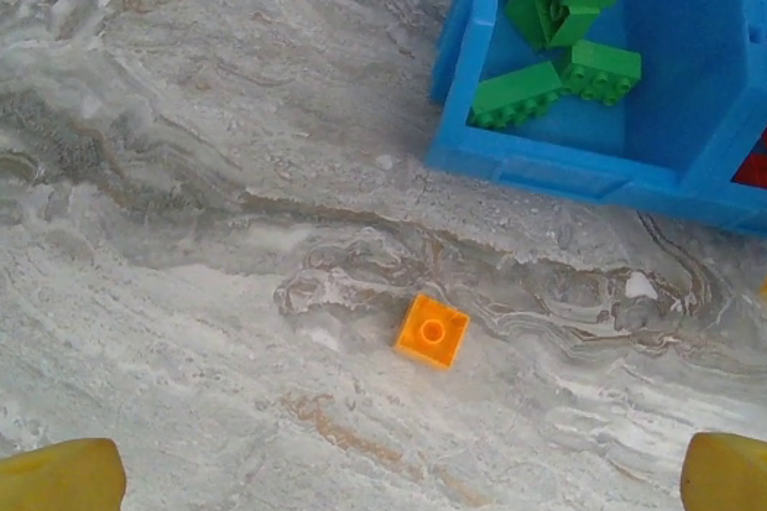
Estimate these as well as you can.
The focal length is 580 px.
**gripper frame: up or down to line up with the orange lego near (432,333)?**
Down

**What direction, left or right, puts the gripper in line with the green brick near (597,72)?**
Right

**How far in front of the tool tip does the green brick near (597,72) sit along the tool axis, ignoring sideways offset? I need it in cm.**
31.1cm

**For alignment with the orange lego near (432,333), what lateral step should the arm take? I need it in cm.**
Right 1.8cm

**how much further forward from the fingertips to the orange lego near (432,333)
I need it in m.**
0.196m

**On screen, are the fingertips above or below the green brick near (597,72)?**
Below

